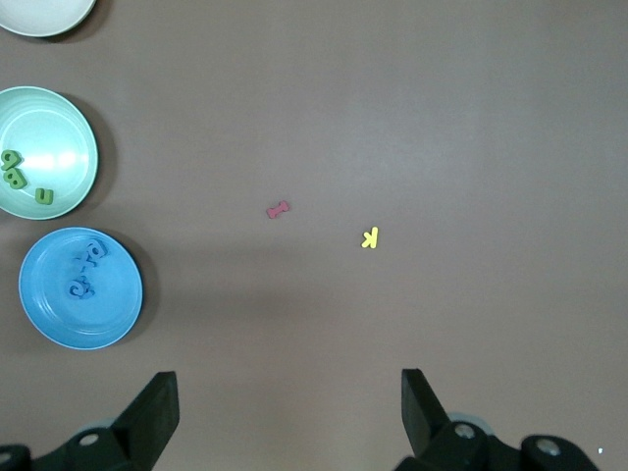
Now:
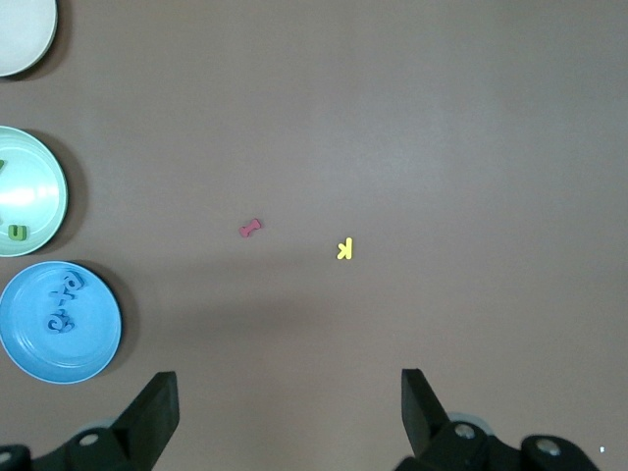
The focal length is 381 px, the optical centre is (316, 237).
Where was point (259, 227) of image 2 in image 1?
[287, 209]
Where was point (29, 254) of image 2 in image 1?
[55, 219]
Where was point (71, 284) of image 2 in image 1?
[94, 251]
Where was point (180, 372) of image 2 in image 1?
[196, 346]
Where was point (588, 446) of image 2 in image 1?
[587, 447]
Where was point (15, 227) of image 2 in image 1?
[42, 190]
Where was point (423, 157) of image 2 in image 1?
[455, 153]
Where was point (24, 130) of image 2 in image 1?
[58, 92]
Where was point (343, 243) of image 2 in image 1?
[369, 232]
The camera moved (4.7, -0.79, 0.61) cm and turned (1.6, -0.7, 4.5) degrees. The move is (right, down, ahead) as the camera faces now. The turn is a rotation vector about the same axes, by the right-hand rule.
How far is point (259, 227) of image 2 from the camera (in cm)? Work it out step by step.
Match in image 1: (287, 209)
Lens distortion: small
Corrected for the turn = (287, 209) rotated by (-1.6, 0.7, -4.5) degrees = (290, 222)
Parallax in x = 290 - 259 = 31 px
Pixels from centre = 290 - 316 = -26 px
Depth = (focal length * move right - pixels from centre * move ahead) / parallax = (381 * 4.7 - (-26) * 0.61) / 31 = (1790.7 - (-15.86)) / 31 = 1806.56 / 31 = 58.3 cm
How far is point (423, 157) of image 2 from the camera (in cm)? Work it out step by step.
Match in image 1: (455, 153)
Lens distortion: small
Corrected for the turn = (455, 153) rotated by (-1.6, 0.7, -4.5) degrees = (453, 153)
Parallax in x = 453 - 423 = 30 px
Pixels from centre = 453 - 316 = 137 px
Depth = (focal length * move right - pixels from centre * move ahead) / parallax = (381 * 4.7 - 137 * 0.61) / 30 = (1790.7 - 83.57) / 30 = 1707.13 / 30 = 56.9 cm
